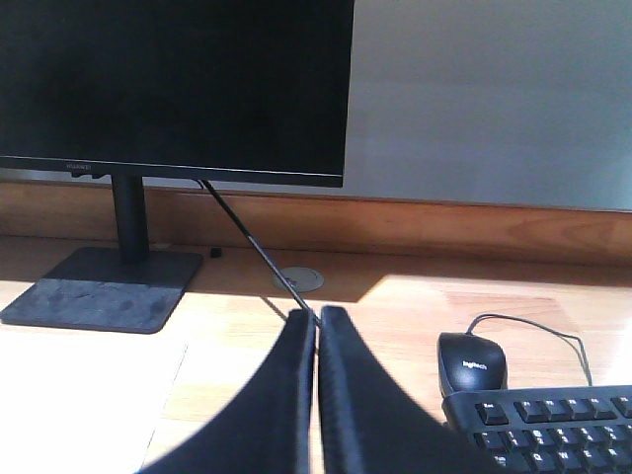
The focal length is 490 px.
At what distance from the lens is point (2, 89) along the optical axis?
1.542ft

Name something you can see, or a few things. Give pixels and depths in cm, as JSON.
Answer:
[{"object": "keyboard", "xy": [543, 426], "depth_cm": 36.0}, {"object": "mouse", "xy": [473, 364], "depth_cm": 42.3}]

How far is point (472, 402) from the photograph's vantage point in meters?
0.38

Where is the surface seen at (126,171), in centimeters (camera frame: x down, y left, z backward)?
(-5.1, 19.0, -48.9)

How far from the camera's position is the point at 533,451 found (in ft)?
1.10

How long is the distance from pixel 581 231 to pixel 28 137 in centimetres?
68.2

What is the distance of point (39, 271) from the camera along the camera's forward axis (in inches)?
24.05

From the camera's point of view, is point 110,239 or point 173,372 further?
point 110,239

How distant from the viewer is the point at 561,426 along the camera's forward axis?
1.186ft

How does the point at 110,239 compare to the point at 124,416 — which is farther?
the point at 110,239

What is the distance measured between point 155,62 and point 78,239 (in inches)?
13.90

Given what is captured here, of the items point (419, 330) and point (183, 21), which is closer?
point (183, 21)

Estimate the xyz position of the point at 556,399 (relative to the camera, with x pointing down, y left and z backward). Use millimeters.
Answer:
(139, -187, -387)

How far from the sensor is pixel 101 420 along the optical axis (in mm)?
378

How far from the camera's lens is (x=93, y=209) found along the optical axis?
0.69 metres

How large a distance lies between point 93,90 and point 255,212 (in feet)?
0.90

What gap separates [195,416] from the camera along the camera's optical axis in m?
0.39

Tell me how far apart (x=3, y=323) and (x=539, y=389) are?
1.679 feet
